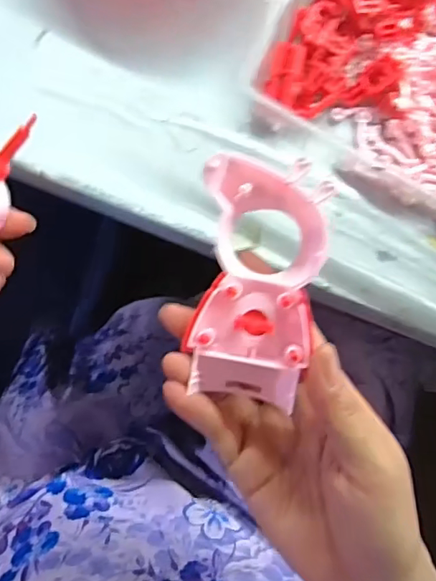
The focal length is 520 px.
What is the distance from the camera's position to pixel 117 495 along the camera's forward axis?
400 millimetres

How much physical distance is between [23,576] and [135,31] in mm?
338

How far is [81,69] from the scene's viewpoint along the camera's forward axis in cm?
29.2

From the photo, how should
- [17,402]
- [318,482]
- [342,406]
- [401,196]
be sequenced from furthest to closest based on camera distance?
[17,402], [401,196], [318,482], [342,406]

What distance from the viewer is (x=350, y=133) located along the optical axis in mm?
299

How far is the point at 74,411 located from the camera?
467mm

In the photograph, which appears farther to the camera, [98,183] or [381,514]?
[98,183]

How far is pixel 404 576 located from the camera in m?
0.22

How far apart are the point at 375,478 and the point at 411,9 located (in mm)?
265

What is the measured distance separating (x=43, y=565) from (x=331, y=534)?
0.21 m

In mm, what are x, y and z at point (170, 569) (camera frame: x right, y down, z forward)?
(-28, 176, 340)

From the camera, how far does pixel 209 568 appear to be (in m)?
0.34

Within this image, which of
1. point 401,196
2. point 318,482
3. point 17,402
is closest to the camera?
point 318,482

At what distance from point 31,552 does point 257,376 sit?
9.04 inches

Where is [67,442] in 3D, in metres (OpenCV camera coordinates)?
(-0.123, 0.126, 0.454)

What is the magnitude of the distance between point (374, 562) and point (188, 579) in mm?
157

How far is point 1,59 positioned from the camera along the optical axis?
0.943 feet

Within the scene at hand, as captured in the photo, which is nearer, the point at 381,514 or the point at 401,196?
the point at 381,514

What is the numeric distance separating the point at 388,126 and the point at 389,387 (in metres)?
0.18

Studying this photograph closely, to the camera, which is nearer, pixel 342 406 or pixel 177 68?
pixel 342 406

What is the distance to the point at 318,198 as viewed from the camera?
8.35 inches

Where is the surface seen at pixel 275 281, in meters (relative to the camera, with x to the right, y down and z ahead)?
(0.026, -0.004, 0.223)

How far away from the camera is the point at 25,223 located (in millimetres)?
257
